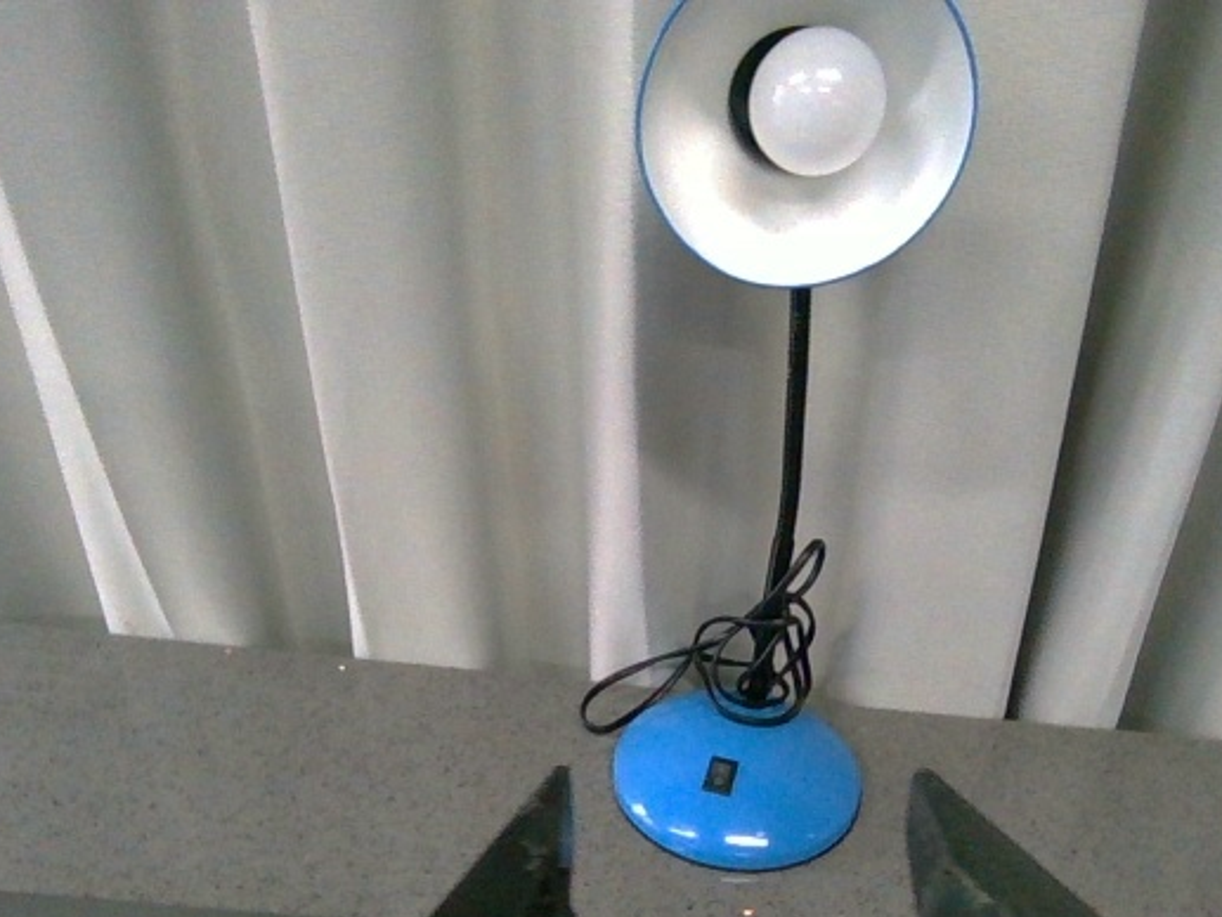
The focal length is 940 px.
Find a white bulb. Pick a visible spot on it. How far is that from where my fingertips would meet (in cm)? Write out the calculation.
Where the fingertips would meet: at (718, 791), depth ≈ 10.0 cm
White bulb: at (819, 95), depth ≈ 32.1 cm
Ahead = object depth − fingertip depth = 32.1 − 10.0 = 22.1 cm
Right of the fingertips ≈ 5.2 cm
Down from the fingertips ≈ -18.9 cm
Total distance = √(ahead² + right² + down²) = √(22.1² + 5.2² + (-18.9)²) = 29.5 cm
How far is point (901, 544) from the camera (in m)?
0.536
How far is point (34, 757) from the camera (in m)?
0.523
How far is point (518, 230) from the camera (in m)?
0.507
